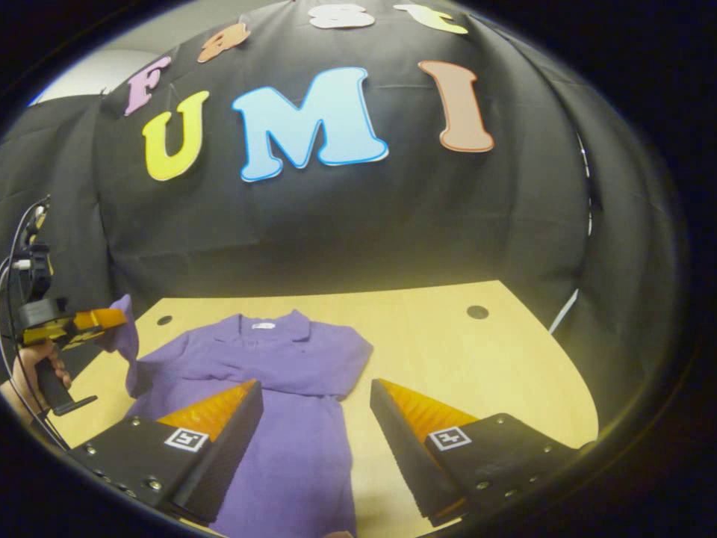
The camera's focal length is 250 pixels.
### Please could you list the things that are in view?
In view are a purple garment, a light wooden table, two black and orange grippers, a hand, cables, and colourful letters on a black curtain.

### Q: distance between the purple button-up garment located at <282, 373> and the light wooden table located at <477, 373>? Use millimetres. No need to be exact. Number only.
301

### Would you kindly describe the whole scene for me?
A purple collared garment is spread out on a light wooden table, with a black gripper's orange-lined jaws in the foreground. On the left, a hand holds another gripper that is pinching part of the purple fabric. Behind the table hangs a black curtain decorated with large colourful letters.

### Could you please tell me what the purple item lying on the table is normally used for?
Wearing as clothing

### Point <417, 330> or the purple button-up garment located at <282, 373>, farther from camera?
point <417, 330>

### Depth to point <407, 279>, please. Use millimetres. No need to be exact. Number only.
578

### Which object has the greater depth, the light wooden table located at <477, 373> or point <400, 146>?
point <400, 146>

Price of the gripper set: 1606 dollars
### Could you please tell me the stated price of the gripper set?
1606 dollars

